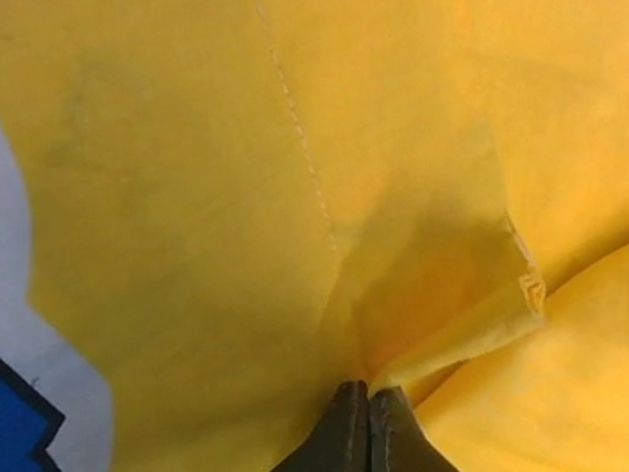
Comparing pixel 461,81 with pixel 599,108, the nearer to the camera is pixel 461,81.
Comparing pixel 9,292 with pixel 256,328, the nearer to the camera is pixel 9,292.
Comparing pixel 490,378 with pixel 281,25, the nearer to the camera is pixel 281,25.
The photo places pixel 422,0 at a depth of 5.5in.
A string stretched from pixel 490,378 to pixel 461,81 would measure 2.6in.
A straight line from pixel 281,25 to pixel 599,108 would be 3.6in long.
